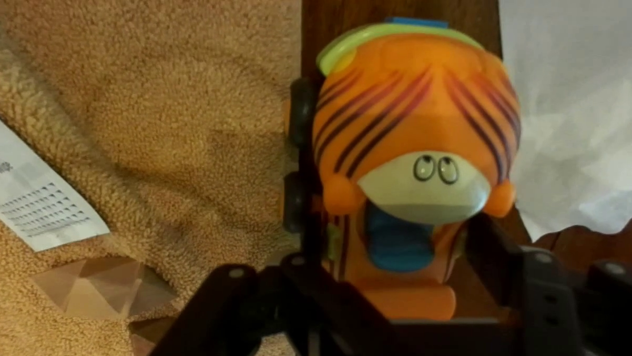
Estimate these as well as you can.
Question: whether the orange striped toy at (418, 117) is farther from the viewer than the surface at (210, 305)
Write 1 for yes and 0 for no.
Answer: 1

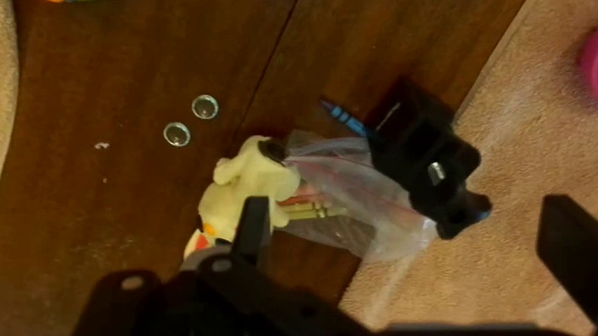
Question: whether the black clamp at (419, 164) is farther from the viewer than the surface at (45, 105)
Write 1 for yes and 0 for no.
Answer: 0

